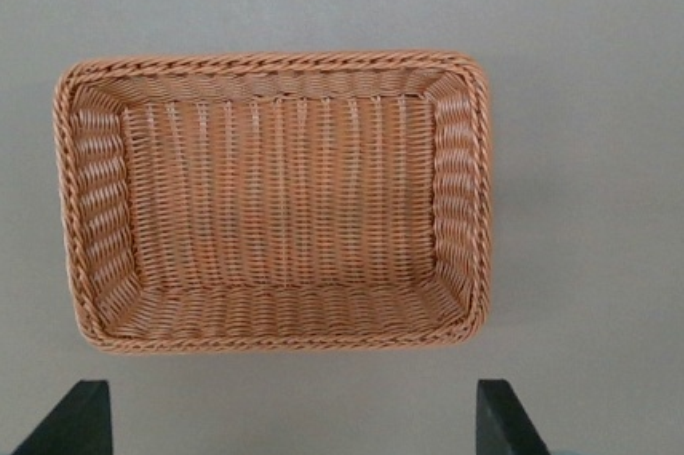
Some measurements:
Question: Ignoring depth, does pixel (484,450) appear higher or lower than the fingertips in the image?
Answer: lower

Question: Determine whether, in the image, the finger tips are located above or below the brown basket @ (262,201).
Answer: below

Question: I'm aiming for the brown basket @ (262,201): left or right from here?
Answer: left

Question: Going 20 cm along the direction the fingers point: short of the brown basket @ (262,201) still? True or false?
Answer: true

